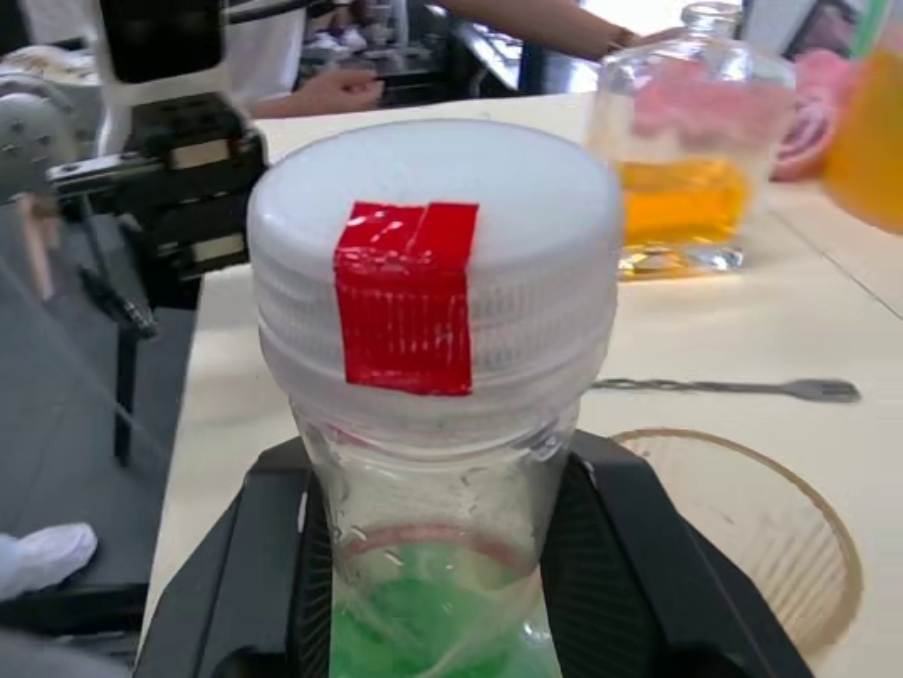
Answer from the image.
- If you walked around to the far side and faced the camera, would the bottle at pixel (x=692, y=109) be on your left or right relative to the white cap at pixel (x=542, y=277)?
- Left
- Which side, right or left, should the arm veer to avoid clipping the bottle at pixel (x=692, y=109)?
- Left
